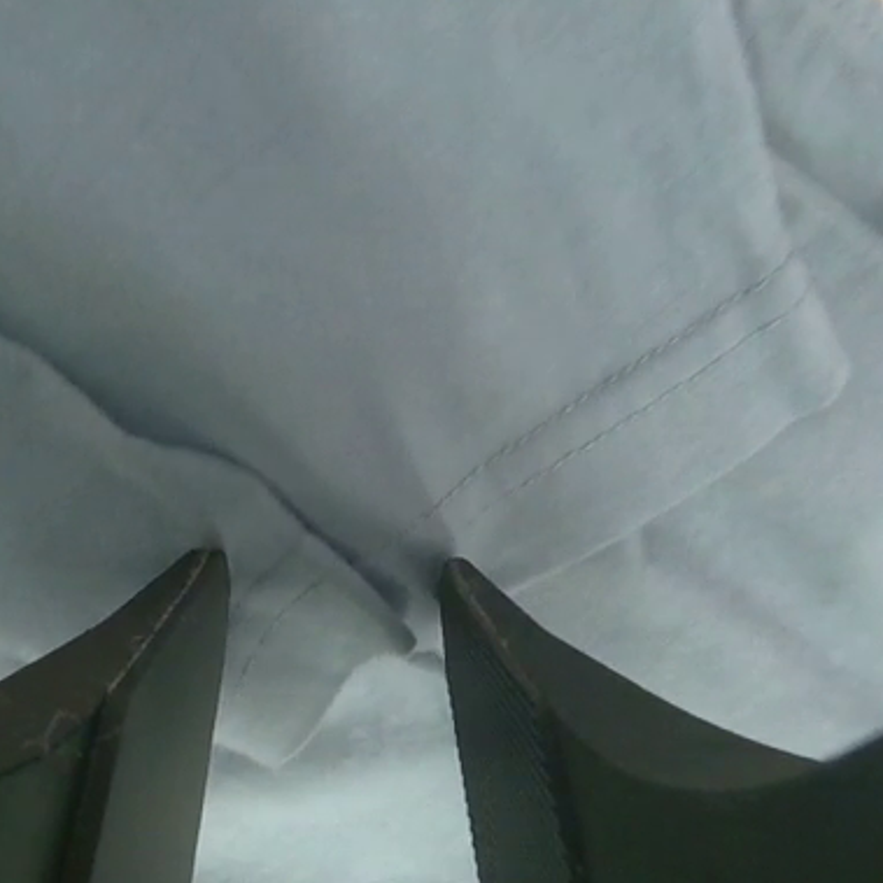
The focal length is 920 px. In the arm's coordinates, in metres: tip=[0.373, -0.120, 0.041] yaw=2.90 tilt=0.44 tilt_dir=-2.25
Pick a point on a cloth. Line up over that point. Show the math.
Cloth: at (64, 243)
Spot straight below the gripper: (324, 577)
Error right in the picture ~ -0.035 m
Error up in the picture ~ 0.055 m
Picture right, in the arm's axes = (cos(yaw), sin(yaw)) = (cos(2.90), sin(2.90)) = (-0.971, 0.239)
Picture up, in the arm's axes = (-sin(yaw), cos(yaw)) = (-0.239, -0.971)
Move = error right * picture right + error up * picture up = -0.035 * (-0.971, 0.239) + 0.055 * (-0.239, -0.971) = (0.021, -0.062) m
New position = tip + move = (0.373, -0.120) + (0.021, -0.062) = (0.394, -0.182) m
Length of the move = sqrt(0.021**2 + (-0.062)**2) = 0.065 m
Lined up before moving (within 0.02 m)? 0.065 >= 0.02, so no
